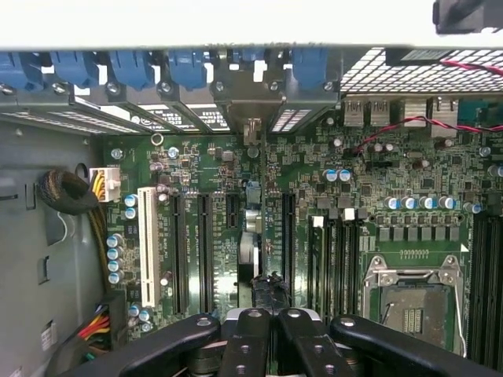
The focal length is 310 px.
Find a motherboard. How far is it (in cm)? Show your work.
Pixel: (362, 227)
Edge pixels: (108, 219), (479, 236)
Span in the image = sqrt((479 - 108)^2 + (236 - 219)^2) = 371 px
Actual span: about 27.7 cm
Distance from the camera = focal length * actual span / span in the image = 310 * 27.7 / 371 = 23.1 cm
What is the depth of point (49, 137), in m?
0.18
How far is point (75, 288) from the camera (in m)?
0.20
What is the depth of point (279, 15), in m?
0.07
